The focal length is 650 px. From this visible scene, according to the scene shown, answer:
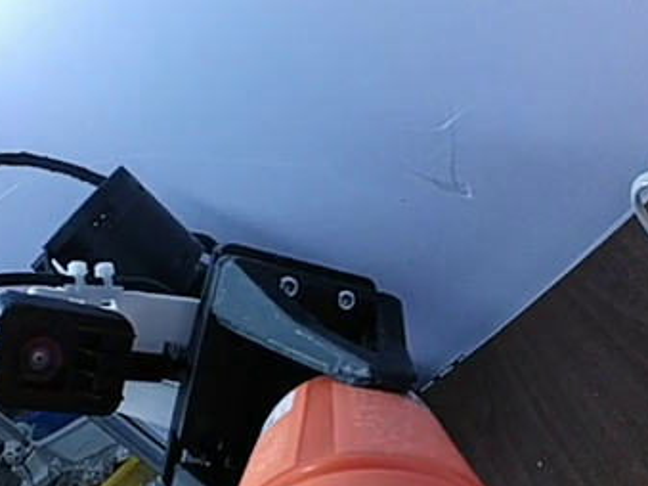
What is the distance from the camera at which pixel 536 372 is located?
632 millimetres

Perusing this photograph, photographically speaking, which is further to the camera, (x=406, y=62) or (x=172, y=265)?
(x=406, y=62)

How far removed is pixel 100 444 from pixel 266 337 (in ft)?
3.006

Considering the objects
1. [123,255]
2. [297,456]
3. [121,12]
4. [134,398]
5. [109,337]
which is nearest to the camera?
[297,456]

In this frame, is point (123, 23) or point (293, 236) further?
point (293, 236)

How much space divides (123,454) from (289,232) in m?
0.519

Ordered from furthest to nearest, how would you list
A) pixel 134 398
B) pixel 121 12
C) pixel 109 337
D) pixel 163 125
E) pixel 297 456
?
pixel 163 125, pixel 121 12, pixel 134 398, pixel 109 337, pixel 297 456

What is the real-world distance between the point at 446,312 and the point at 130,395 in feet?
1.923

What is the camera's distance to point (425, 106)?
68.3 cm

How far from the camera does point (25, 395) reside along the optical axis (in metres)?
0.186

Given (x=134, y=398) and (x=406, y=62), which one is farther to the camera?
(x=406, y=62)

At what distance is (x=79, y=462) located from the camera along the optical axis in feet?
3.286

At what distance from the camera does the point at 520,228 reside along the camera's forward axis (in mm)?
747

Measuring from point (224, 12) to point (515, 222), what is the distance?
0.407 m

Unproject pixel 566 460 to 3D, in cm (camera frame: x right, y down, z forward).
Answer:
(20.9, 19.4, 52.1)

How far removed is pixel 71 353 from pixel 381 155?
1.765 ft

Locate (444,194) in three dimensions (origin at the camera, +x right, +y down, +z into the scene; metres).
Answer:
(0.136, -0.054, 0.721)

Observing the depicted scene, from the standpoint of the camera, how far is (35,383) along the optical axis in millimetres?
188

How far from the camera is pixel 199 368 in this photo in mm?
216

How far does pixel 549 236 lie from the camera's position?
755 mm

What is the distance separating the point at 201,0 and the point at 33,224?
310 millimetres

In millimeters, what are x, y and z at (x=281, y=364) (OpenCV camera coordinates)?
(-15, 43, 229)

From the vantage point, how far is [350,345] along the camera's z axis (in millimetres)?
171
